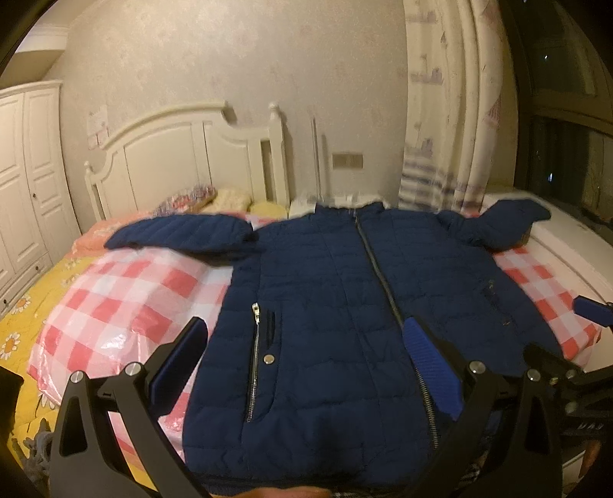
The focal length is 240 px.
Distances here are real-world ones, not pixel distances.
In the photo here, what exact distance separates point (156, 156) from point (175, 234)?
1.150 meters

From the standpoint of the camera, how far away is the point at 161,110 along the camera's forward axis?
1058 millimetres

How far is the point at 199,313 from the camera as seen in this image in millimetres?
357

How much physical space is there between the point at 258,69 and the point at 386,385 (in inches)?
58.78

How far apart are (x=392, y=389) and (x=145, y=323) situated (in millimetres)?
348

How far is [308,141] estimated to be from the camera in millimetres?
1249

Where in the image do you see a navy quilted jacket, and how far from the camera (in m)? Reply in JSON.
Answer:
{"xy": [326, 291], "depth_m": 0.360}

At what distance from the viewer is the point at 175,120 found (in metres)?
1.106

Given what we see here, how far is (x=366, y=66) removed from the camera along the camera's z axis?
1.014 m

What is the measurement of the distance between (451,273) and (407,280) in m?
0.092

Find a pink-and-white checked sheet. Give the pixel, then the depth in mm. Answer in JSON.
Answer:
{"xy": [127, 291], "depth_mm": 337}

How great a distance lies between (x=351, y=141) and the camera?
4.085 feet

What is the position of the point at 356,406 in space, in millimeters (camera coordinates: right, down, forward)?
(50, 148, 192)

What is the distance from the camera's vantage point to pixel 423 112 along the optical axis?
0.880 metres

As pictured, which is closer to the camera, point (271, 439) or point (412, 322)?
point (412, 322)

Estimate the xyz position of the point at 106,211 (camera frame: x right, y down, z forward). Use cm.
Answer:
(-159.7, -34.1, 138.1)

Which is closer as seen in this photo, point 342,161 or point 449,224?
point 449,224

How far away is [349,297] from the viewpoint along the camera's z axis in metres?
0.342

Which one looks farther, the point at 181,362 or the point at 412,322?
the point at 412,322
